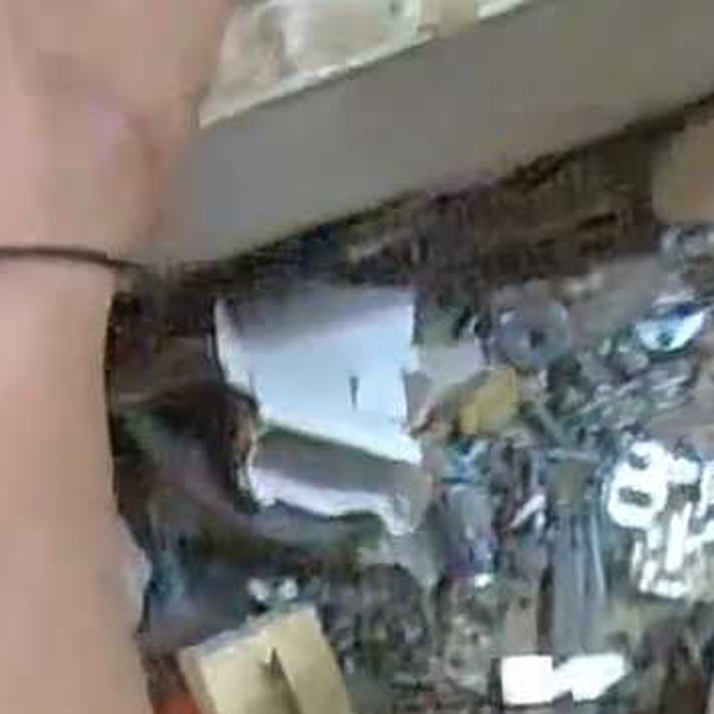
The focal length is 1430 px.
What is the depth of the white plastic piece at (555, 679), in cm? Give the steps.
Edge pixels: (498, 678), (627, 671)
Actual span ≈ 4.4 cm
Span in the image = sqrt((627 - 498)^2 + (678 - 671)^2) = 129 px
Distance = focal length * actual span / span in the image = 1430 * 4.4 / 129 = 48.8 cm
